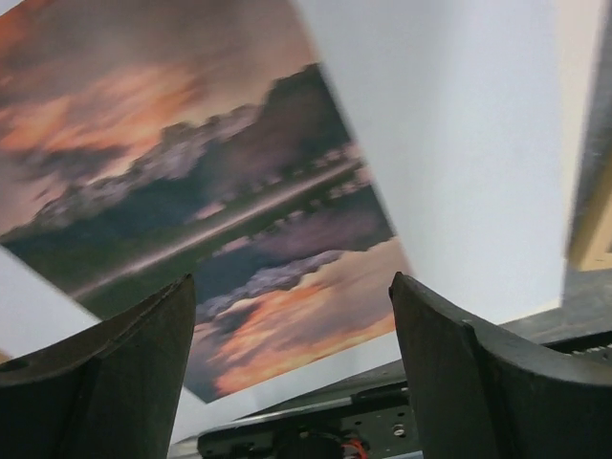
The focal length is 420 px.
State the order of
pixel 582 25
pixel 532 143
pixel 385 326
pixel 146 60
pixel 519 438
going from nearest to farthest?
pixel 519 438 → pixel 146 60 → pixel 582 25 → pixel 532 143 → pixel 385 326

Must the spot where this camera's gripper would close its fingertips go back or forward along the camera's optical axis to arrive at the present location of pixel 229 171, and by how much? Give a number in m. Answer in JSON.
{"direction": "forward", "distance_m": 0.067}

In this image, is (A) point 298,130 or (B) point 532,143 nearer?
(A) point 298,130

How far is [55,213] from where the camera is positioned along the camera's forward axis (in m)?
0.218

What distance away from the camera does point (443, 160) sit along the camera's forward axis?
0.230 m

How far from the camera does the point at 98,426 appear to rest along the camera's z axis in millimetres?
75

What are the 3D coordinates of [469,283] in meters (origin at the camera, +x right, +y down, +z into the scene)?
(0.118, 0.039, 0.298)

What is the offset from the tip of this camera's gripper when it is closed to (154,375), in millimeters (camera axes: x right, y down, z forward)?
(-34, 18, -47)

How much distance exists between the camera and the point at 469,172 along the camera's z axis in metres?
0.239

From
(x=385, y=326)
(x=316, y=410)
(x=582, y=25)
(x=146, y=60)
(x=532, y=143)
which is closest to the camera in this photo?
(x=146, y=60)

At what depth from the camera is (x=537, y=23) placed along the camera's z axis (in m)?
0.193

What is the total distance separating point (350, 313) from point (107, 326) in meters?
0.224

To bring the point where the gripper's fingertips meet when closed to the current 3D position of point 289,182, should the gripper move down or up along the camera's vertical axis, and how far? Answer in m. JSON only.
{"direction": "up", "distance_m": 0.045}

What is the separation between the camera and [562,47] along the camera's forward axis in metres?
0.203

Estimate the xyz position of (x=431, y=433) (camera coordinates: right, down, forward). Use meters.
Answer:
(0.033, 0.053, 0.108)

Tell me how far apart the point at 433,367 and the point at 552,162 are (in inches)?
7.67

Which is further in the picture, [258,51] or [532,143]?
[532,143]

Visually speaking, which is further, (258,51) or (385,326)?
(385,326)

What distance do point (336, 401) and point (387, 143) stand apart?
249 mm

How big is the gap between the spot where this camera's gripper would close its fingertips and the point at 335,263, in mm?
122

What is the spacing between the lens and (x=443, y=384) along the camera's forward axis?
0.323ft

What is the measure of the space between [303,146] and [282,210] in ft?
0.136

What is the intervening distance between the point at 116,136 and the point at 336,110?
106mm

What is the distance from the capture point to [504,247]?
281 millimetres

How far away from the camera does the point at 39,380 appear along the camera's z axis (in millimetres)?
59

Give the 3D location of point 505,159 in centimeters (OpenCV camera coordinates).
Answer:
(11.4, -4.0, 23.7)

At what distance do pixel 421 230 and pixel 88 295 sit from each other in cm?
21.4
